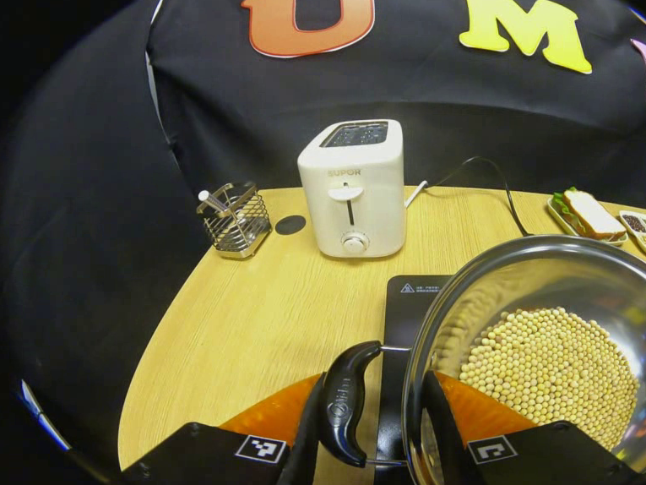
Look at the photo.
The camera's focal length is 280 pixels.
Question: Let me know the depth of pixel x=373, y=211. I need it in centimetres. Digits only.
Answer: 29.6

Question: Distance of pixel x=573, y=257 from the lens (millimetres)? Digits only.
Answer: 147

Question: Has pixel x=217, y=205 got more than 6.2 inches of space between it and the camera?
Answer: yep

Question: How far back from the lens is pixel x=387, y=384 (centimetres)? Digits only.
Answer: 17.3

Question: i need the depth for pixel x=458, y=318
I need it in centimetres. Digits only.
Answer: 16.2

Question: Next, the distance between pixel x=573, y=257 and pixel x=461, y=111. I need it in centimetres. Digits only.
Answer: 41.4

